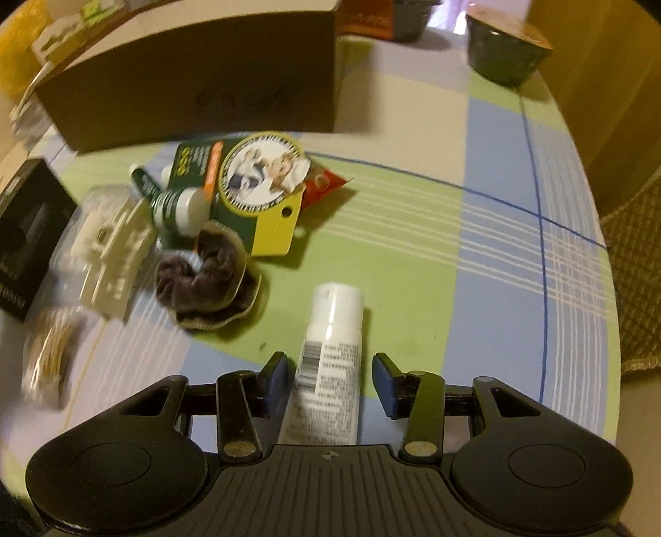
What's the range from the camera to the dark bowl at column 509, row 54, in centimetres? Answer: 25.0 cm
Can you tell me whether the white tube at column 330, row 351 or point column 363, row 72 is closer to the camera? Answer: the white tube at column 330, row 351
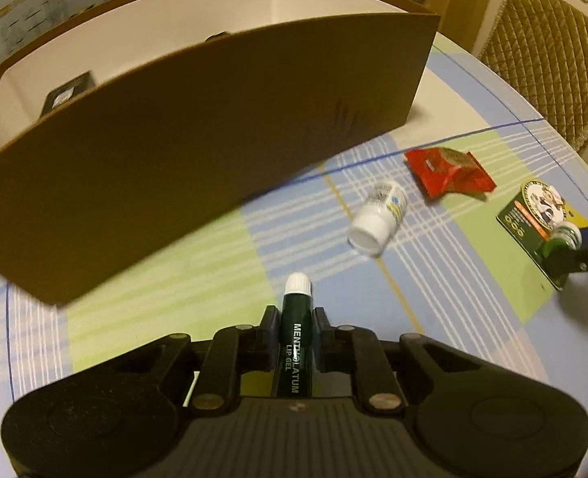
What's the range from the camera to point column 236, row 321, in centimetres? Answer: 16.5 cm
Can you tell me whether point column 296, row 423 or the brown cardboard box at column 205, row 137 is closer to the camera? Answer: point column 296, row 423
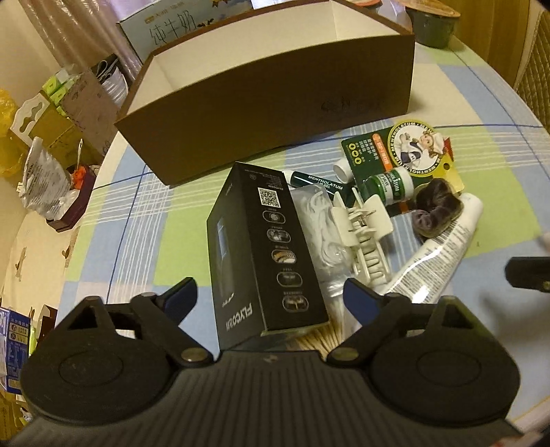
What's the range from the camera to point column 204, row 34, in centimetres? Answer: 34.3 cm
Can you tell me whether the open brown box at column 275, row 100 or point column 106, row 249 is closer to the camera? Answer: the open brown box at column 275, row 100
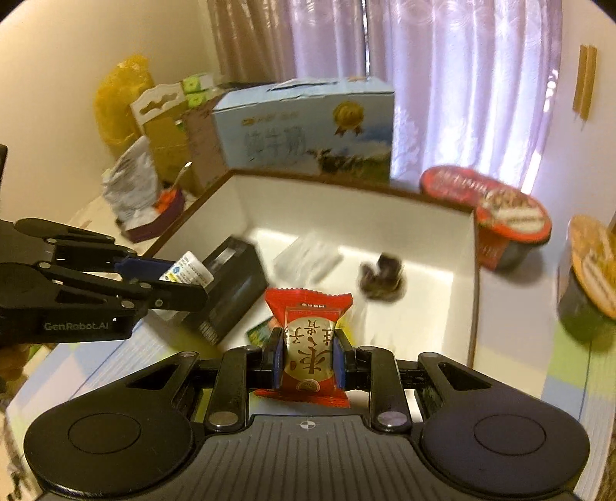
What's the range from the camera to the red candy packet at column 308, row 332, in centimetres? Answer: 12.7 cm
Can you tell me whether point column 113, row 79 or point column 246, row 485 is closer to the camera? Answer: point column 246, row 485
